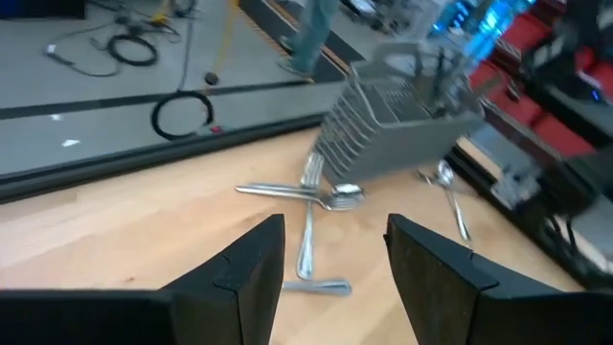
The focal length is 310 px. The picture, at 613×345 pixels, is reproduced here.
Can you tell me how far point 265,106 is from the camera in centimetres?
216.0

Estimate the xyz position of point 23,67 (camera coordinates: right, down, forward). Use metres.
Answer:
(-1.456, -0.552, 1.569)

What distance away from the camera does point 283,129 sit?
0.515m

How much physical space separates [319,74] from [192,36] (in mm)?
1110

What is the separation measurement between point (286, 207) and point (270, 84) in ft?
6.959

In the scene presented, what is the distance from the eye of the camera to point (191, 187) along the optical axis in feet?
1.263

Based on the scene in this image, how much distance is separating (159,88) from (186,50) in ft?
1.874

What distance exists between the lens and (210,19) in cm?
275.7

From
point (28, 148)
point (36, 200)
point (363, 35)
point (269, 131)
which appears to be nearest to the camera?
point (36, 200)

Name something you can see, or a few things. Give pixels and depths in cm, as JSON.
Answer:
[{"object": "basket", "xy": [402, 129], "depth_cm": 43.1}]

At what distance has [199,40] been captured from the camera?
2.440 metres

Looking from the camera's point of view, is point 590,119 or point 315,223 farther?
point 590,119

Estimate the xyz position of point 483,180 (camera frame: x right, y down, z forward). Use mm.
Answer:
(372, 10, 659)

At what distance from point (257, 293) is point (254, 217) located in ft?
1.076

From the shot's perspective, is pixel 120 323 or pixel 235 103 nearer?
pixel 120 323

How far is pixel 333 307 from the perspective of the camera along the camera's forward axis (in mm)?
350

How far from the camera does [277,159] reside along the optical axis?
0.479m

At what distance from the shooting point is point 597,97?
1024mm
